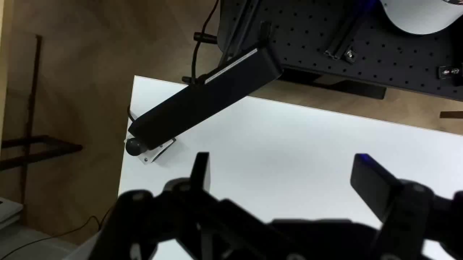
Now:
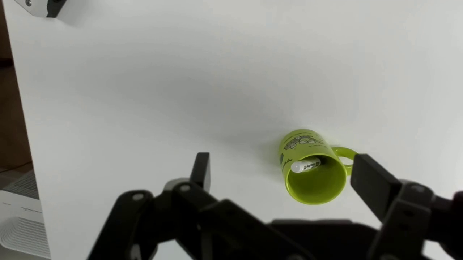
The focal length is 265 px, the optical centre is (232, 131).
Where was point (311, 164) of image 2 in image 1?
out of view
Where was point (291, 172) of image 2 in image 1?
out of view
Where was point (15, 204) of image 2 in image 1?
out of view
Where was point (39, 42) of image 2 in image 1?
[139, 174]
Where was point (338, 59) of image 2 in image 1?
[334, 206]
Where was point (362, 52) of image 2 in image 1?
[351, 203]
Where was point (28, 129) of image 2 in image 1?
hidden
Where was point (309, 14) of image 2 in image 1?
[314, 176]
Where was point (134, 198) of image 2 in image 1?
on the gripper
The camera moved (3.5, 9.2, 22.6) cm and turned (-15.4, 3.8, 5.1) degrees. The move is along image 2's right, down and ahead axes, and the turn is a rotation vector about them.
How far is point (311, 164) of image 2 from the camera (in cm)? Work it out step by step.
Same point in image 1: out of view, so can't triangulate
Depth by eye ~ 37.4 cm
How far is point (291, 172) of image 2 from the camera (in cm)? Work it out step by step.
Same point in image 1: out of view, so can't triangulate
Depth by eye ~ 43.1 cm
